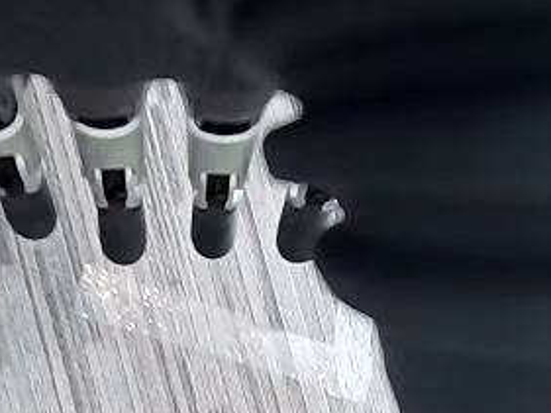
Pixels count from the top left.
What is the depth value of the spot at pixel 516,188? No need to be exact.
It's about 4 centimetres away.
What is the depth value of the spot at pixel 326,402? No need to be exact.
It's about 68 centimetres away.
What is the depth value of the spot at pixel 550,110? No need to be exact.
It's about 4 centimetres away.
What is the depth value of the spot at pixel 202,237? No need to be exact.
It's about 17 centimetres away.
What is the depth value of the spot at pixel 189,30? No need to be exact.
It's about 8 centimetres away.
What is the depth value of the spot at pixel 206,202? No need to be exact.
It's about 16 centimetres away.
Guess how far the spot at pixel 51,329 is from the lens. No need to be exact.
The depth is 53 centimetres.
How far off is the spot at pixel 206,202 from the spot at pixel 516,188? No need to be exact.
12 centimetres
